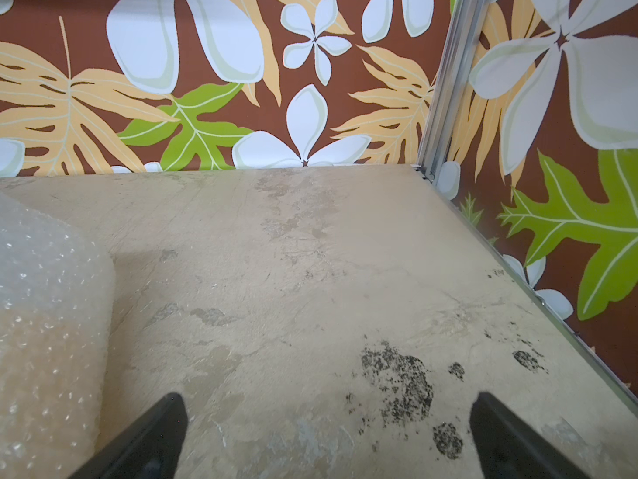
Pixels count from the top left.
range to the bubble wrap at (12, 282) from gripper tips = 166 mm
